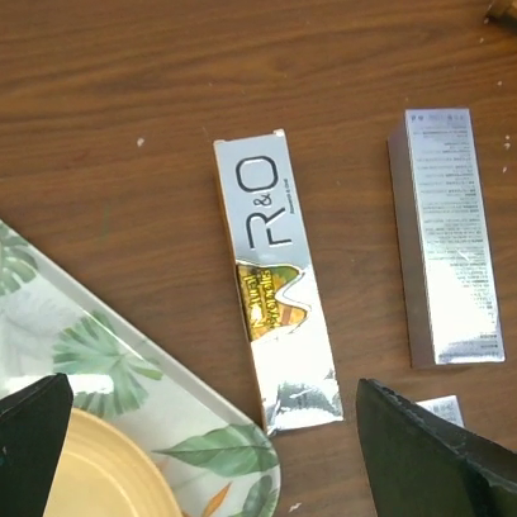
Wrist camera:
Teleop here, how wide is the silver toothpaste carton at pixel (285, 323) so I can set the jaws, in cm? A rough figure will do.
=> 5 cm.
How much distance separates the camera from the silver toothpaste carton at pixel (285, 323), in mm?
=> 293 mm.
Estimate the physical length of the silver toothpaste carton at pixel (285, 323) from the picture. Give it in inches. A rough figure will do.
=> 7 in.
